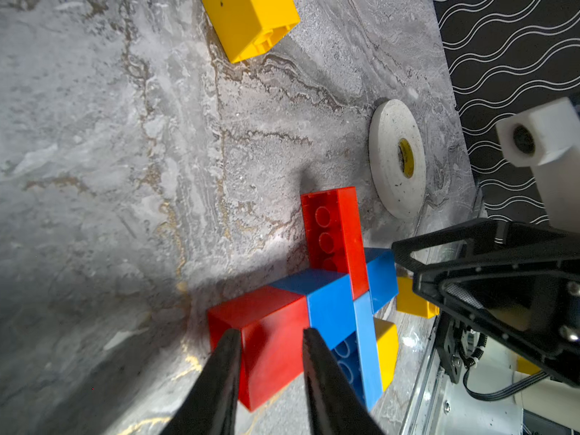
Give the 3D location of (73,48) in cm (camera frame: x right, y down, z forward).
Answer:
(-8.4, -6.1, 8.6)

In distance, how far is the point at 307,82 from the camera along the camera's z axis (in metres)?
0.181

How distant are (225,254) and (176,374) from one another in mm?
54

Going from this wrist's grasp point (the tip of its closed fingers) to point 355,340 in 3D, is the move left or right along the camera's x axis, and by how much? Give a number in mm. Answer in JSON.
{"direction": "right", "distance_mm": 44}

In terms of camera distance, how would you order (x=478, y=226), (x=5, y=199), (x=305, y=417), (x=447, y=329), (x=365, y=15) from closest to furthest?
(x=5, y=199)
(x=305, y=417)
(x=478, y=226)
(x=365, y=15)
(x=447, y=329)

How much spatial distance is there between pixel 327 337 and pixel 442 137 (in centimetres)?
39.0

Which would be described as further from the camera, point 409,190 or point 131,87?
point 409,190

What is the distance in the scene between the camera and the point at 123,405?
0.094m

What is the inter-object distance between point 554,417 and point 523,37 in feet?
2.312

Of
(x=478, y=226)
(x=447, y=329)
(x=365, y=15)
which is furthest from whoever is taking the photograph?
(x=447, y=329)

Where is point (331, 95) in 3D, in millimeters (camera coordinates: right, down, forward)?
(33, -95, 202)

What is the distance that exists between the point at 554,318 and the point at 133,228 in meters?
0.210

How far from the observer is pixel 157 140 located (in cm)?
10.6

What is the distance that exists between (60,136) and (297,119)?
0.132 metres

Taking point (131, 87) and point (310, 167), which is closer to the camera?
point (131, 87)

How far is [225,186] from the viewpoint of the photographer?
130 mm

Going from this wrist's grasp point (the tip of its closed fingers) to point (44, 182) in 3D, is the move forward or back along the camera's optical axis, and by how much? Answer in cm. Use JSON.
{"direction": "back", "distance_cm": 1.8}

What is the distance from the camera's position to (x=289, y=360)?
113 mm

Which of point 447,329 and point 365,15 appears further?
point 447,329

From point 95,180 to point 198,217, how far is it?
4.4 centimetres

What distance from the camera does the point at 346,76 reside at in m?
0.220

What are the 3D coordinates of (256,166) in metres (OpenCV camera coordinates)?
(-0.021, -0.029, 0.145)

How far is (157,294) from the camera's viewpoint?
0.342 feet

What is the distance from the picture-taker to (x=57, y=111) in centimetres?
8.2

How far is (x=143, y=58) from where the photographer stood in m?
0.103

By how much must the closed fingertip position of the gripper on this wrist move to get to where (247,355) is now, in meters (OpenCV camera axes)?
(-0.011, 0.005, 0.001)

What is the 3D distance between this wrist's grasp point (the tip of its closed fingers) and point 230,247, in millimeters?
52
